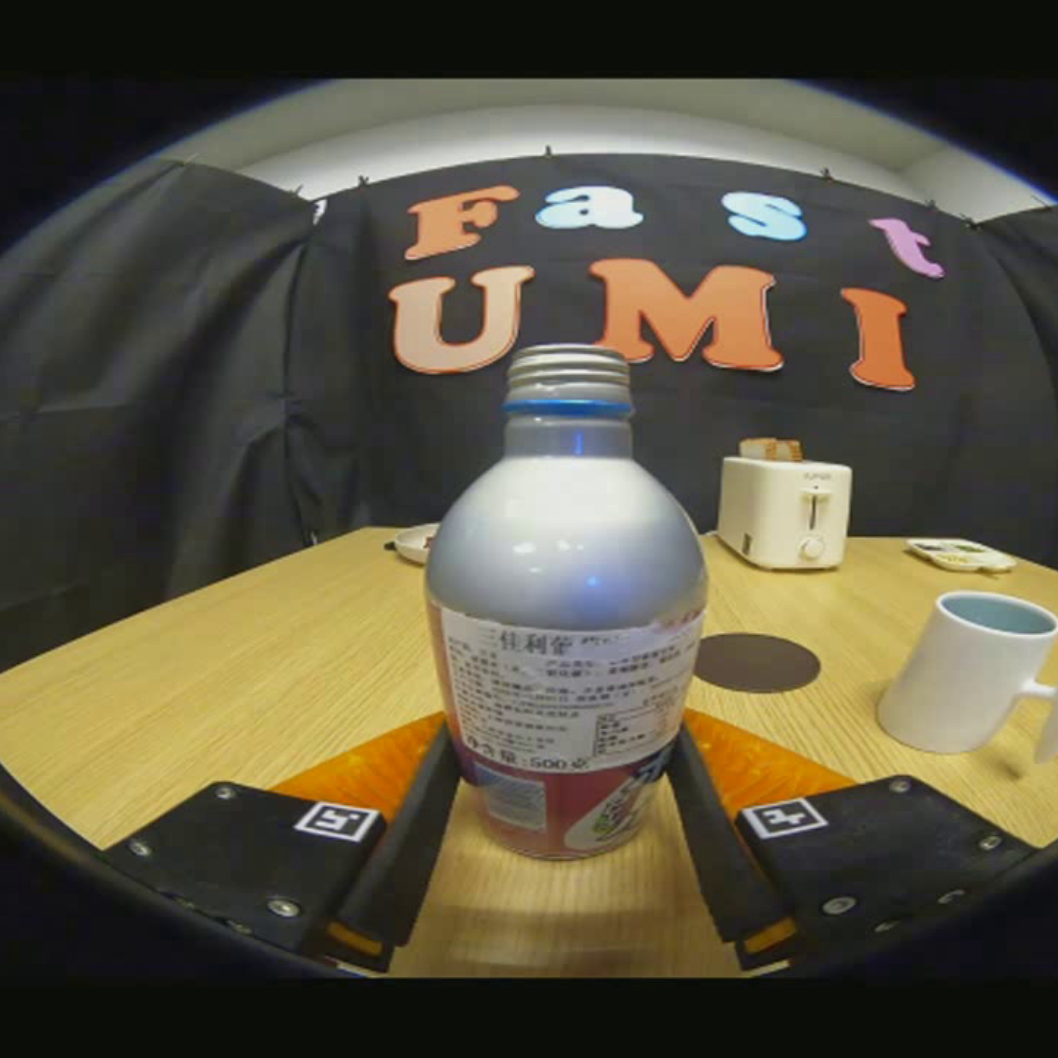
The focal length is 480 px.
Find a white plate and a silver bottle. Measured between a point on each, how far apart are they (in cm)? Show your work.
White plate: at (409, 553), depth ≈ 62.0 cm
Silver bottle: at (566, 567), depth ≈ 9.1 cm
Gap in the image plane ≈ 18.8 cm
Depth gap = 62.0 - 9.1 = 52.9 cm
Total distance = sqrt(gap in the image plane^2 + depth gap^2) = sqrt(18.8^2 + 52.9^2) = 56.1 cm
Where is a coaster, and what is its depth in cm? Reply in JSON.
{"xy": [748, 663], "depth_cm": 32.1}
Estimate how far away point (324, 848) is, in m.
0.06
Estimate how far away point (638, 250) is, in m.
0.81
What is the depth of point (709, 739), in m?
0.12
